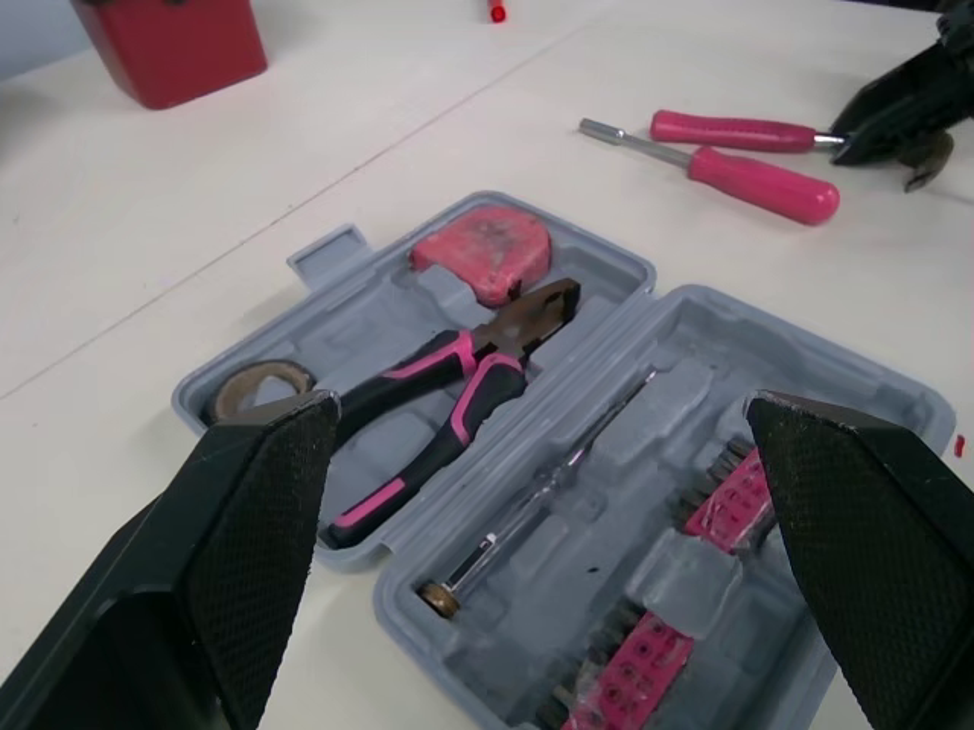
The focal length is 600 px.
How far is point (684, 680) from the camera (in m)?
0.176
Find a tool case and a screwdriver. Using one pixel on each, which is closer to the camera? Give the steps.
Tool case: pixel (606, 543), depth ≈ 20.6 cm
Screwdriver: pixel (802, 198), depth ≈ 32.8 cm
Compare the depths: 20.6 < 32.8
Closer: tool case
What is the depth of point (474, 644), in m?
0.185
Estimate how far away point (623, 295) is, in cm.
28.6
